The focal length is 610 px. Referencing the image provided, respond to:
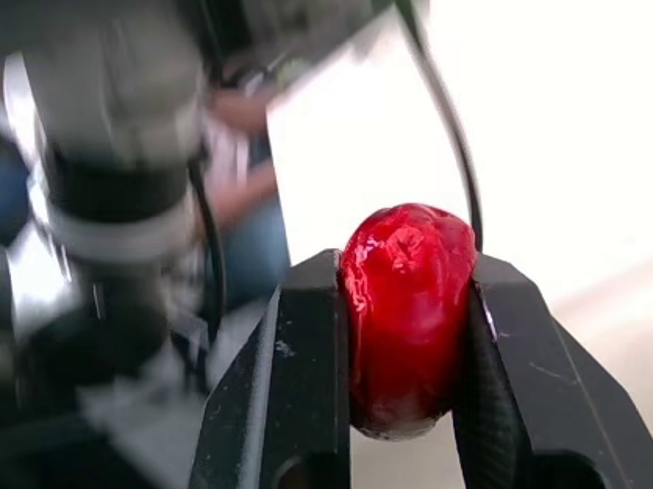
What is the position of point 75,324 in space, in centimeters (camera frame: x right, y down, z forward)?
(-10.9, 3.4, 26.8)

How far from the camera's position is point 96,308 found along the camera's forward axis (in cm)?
26.3

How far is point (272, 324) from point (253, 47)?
8.3 cm

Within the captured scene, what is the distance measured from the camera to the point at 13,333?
271 mm

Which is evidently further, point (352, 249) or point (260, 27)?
point (260, 27)

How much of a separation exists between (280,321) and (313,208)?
401 mm

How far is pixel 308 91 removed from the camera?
0.67 m

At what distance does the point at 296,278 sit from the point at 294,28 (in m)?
0.07

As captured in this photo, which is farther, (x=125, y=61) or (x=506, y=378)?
(x=125, y=61)

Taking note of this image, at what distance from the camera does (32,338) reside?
0.27 m

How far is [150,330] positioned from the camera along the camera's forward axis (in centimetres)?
27.7

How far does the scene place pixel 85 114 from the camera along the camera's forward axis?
0.20 metres

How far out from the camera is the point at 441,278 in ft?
0.25

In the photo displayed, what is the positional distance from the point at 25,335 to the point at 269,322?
0.775 feet

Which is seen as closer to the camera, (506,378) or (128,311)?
(506,378)

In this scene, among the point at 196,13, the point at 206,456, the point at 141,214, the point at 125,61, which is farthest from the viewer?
the point at 141,214

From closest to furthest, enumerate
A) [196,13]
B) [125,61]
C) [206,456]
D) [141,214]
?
[206,456] → [196,13] → [125,61] → [141,214]

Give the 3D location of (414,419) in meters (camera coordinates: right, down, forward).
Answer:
(0.011, 0.023, 0.080)

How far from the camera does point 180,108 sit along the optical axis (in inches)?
8.52

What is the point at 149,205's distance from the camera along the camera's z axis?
24.4cm

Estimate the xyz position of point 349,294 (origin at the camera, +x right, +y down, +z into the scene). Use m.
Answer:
(0.003, 0.006, 0.078)

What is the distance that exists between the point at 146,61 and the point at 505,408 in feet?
0.51
